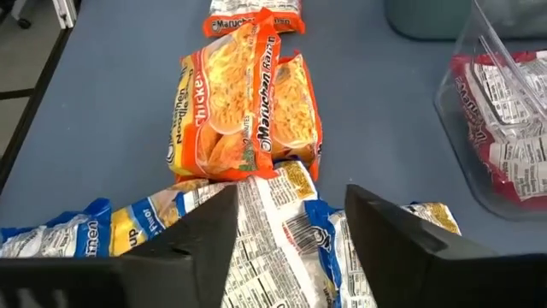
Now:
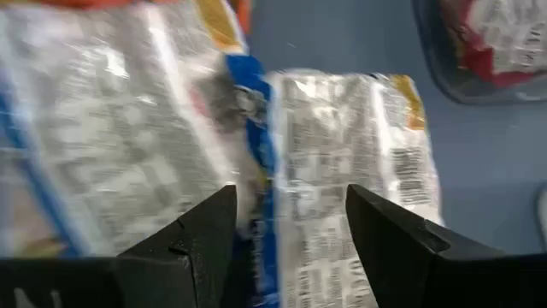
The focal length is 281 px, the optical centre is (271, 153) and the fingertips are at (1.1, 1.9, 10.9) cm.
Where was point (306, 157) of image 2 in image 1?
[362, 274]
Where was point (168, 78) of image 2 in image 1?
[271, 221]
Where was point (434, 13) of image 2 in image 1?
[467, 146]
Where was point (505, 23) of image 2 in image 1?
[521, 161]
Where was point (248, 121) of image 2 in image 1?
[321, 248]
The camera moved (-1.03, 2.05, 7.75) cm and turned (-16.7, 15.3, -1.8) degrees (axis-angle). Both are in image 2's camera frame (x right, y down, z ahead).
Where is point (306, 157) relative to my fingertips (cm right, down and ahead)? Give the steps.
Match in image 1: (362, 274)
Lens distortion: small
Corrected for the turn = (362, 274) rotated by (16.7, -15.3, 1.8) degrees = (278, 183)
Disparity in x = 278 - 306 = -28 px
Pixels from centre = 278 - 271 = 7 px
Depth = (focal length × move right - pixels from centre × move ahead) / disparity = (281 × (-1.03) - 7 × 7.75) / (-28) = (-289.43 - 54.25) / (-28) = -343.68 / (-28) = 12.3 cm
Right of the camera = (x - centre x) × depth / focal length = (306 - 271) × 12.3 / 281 = 1.5 cm
Down from the camera = (y - centre y) × depth / focal length = (157 - 153) × 12.3 / 281 = 0.2 cm
Offset = (right, down, depth) - fingertips = (1.5, 0.2, 12.3) - (1.1, 1.9, 10.9) = (0.4, -1.7, 1.4) cm
Between the fingers? no
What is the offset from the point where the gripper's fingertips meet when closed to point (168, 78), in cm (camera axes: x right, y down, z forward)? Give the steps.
Match in image 1: (271, 221)
Lens distortion: small
Corrected for the turn = (271, 221) rotated by (16.7, -15.3, 1.8) degrees = (194, 137)
Disparity in y = 137 - 78 = 59 px
Pixels from centre = 137 - 153 = -16 px
Depth = (focal length × move down - pixels from centre × move ahead) / disparity = (281 × 2.05 - (-16) × 7.75) / 59 = (576.05 - (-124)) / 59 = 700.05 / 59 = 11.9 cm
Right of the camera = (x - centre x) × depth / focal length = (168 - 271) × 11.9 / 281 = -4.4 cm
Down from the camera = (y - centre y) × depth / focal length = (78 - 153) × 11.9 / 281 = -3.2 cm
Offset = (right, down, depth) - fingertips = (-4.4, -3.2, 11.9) - (1.1, 1.9, 10.9) = (-5.5, -5.1, 1.0) cm
Between the fingers? no
